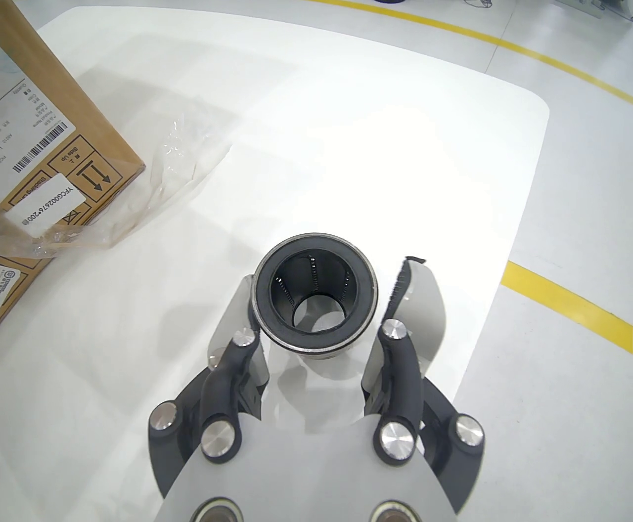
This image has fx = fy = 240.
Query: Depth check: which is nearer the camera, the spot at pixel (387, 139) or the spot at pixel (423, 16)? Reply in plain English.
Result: Between the spot at pixel (387, 139) and the spot at pixel (423, 16), the one that comes first in depth is the spot at pixel (387, 139).
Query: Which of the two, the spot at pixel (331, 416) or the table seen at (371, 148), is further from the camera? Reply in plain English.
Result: Between the spot at pixel (331, 416) and the table seen at (371, 148), the more distant from the lens is the table seen at (371, 148).
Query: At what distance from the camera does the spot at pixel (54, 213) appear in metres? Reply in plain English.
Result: The z-distance from the camera to the spot at pixel (54, 213) is 0.173 metres.
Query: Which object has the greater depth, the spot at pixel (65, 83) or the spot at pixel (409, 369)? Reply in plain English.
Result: Of the pair the spot at pixel (65, 83) and the spot at pixel (409, 369), the one farther out is the spot at pixel (65, 83).
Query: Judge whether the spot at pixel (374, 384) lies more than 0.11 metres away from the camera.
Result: No
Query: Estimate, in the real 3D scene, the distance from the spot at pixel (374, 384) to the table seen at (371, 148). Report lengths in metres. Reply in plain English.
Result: Measured in 3D, the distance from the spot at pixel (374, 384) to the table seen at (371, 148) is 0.201 metres.
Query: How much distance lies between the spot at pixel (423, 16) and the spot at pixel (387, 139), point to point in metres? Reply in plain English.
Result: The spot at pixel (387, 139) lies at a distance from the spot at pixel (423, 16) of about 2.115 metres.
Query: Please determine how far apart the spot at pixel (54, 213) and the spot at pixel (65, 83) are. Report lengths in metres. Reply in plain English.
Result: The direct distance between the spot at pixel (54, 213) and the spot at pixel (65, 83) works out to 0.093 metres.
